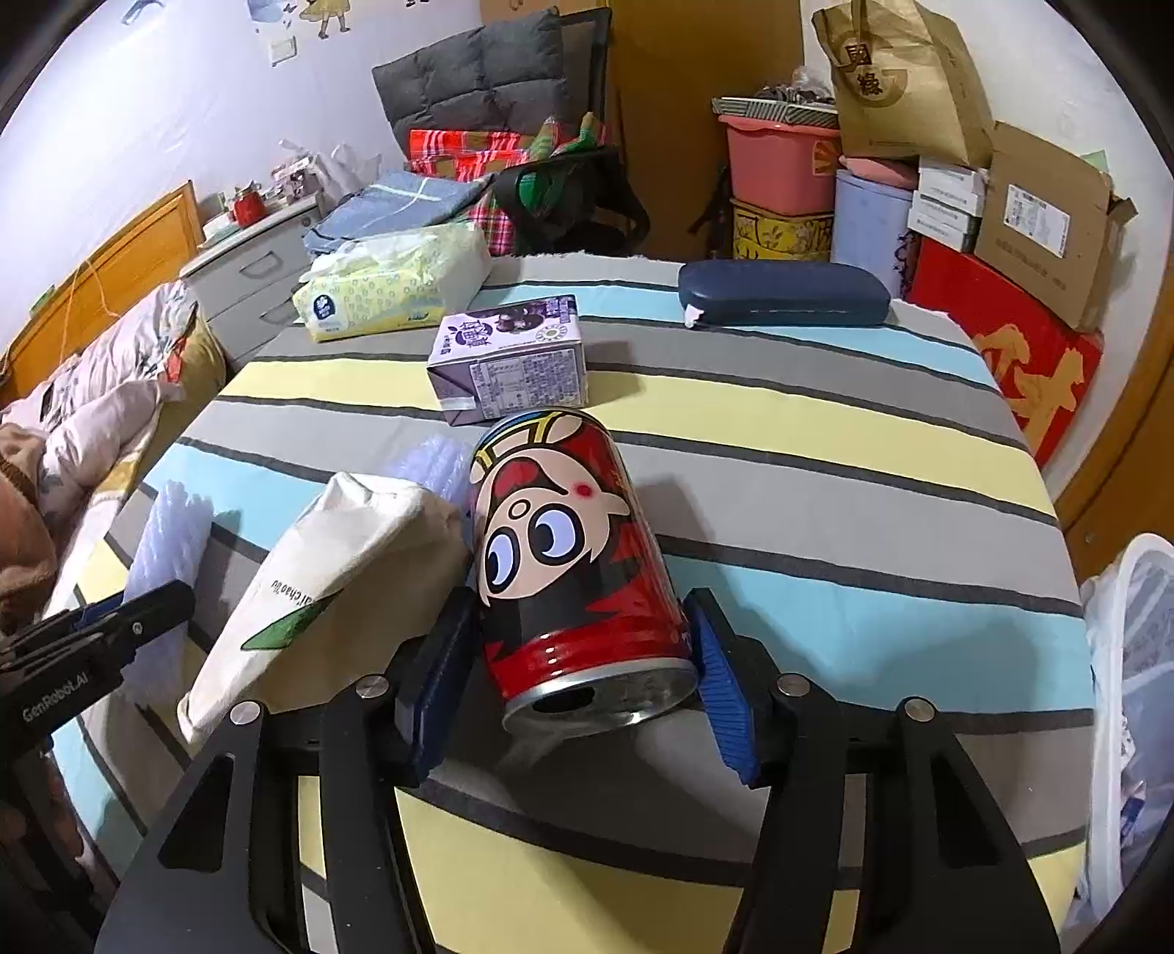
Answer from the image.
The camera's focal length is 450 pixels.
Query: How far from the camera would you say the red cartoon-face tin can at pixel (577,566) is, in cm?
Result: Roughly 9.3 centimeters.
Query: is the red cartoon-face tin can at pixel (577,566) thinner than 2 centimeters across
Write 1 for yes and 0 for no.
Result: 0
